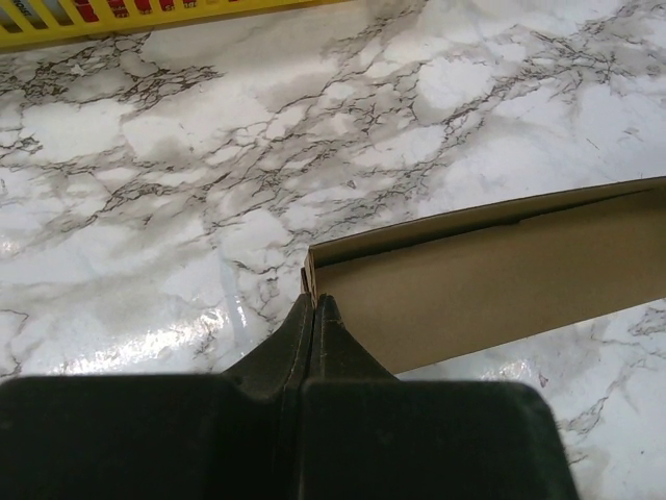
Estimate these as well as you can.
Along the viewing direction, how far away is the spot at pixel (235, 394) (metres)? 0.039
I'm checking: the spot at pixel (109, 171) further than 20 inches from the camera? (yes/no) No
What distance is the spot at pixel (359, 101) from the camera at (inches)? 11.6
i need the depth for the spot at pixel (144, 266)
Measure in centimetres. 24.3
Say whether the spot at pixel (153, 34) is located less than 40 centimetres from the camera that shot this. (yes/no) Yes
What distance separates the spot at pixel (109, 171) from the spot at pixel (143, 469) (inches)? 10.5
